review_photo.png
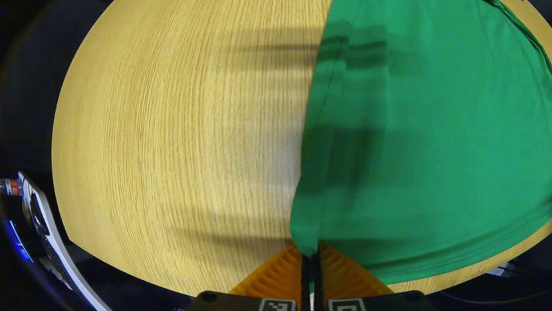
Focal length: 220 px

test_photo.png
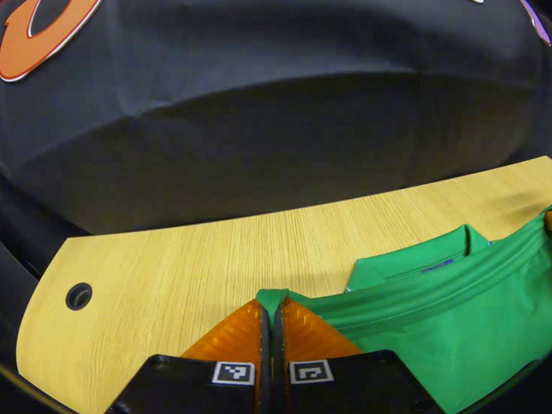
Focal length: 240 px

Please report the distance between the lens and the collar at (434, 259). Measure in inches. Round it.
I'd estimate 8 in.
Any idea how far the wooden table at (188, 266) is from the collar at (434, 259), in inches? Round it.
Around 11 in.
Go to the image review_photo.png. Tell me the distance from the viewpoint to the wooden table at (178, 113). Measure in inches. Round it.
It's roughly 6 in from the lens.
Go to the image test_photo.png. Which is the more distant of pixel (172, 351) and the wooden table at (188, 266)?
Farther: the wooden table at (188, 266)
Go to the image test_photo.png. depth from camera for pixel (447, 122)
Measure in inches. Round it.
Around 9 in.
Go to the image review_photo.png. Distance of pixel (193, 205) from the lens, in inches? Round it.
6 in, roughly.
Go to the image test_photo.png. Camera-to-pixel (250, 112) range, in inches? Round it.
It's 8 in away.
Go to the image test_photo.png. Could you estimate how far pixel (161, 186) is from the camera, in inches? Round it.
Approximately 10 in.
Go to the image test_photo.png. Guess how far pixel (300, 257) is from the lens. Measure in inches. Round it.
That's 10 in.
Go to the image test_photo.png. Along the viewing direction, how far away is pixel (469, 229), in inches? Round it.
Pixel (469, 229) sits about 8 in away.
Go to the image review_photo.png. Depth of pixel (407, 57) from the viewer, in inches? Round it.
5 in or so.
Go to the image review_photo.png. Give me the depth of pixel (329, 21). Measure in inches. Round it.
Looks like 5 in.
